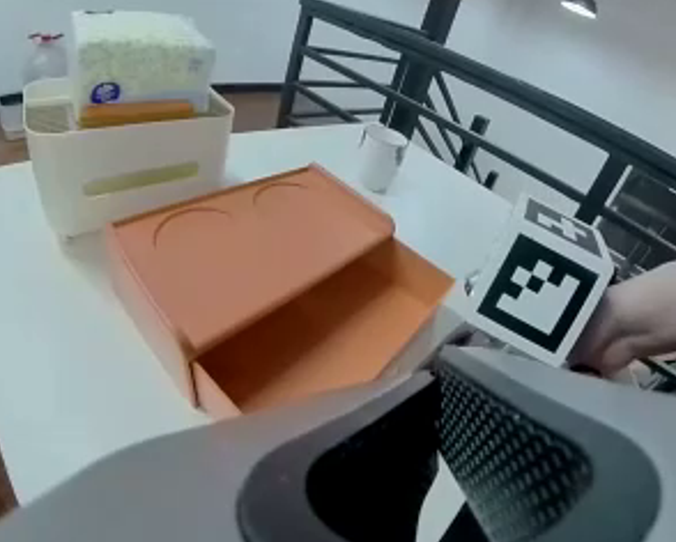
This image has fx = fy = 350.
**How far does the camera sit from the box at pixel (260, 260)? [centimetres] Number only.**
31.4

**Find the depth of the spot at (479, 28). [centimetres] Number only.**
310.7

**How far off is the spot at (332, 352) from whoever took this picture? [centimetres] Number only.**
33.3

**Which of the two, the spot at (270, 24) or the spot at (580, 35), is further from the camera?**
spot at (580, 35)

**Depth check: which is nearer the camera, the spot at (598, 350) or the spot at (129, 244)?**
spot at (598, 350)

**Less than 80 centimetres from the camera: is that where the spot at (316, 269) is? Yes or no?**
Yes.

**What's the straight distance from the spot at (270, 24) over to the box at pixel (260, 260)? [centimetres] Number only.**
246.1

